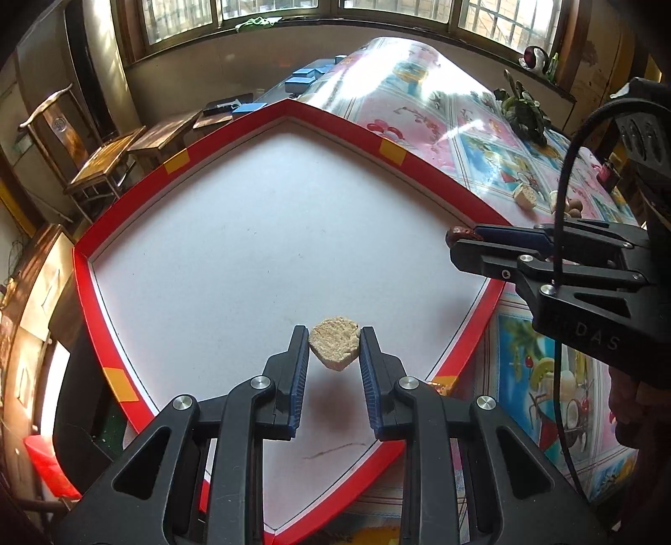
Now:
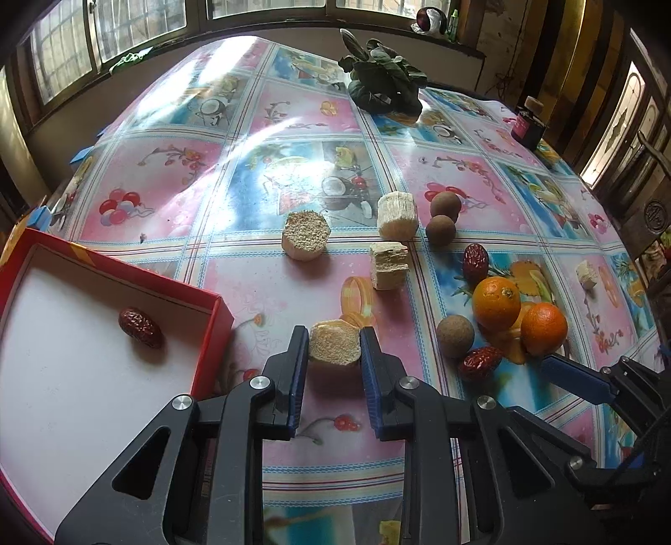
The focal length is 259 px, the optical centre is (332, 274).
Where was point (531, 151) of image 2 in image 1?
[608, 193]
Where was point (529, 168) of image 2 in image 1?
[606, 203]
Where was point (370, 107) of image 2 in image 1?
[519, 133]
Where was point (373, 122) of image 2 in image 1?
[524, 146]
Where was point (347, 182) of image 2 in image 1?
[528, 178]
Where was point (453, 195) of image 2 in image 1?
[578, 201]
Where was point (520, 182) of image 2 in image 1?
[602, 210]
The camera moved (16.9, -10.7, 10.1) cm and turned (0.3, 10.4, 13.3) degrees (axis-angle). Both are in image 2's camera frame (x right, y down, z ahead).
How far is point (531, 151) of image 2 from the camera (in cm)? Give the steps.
Match in image 1: (608, 193)
Lens distortion: too large to triangulate
Depth by eye ≈ 31.2 cm
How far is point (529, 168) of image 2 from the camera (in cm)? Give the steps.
Match in image 1: (606, 203)
Lens distortion: too large to triangulate
Depth by eye ≈ 27.1 cm
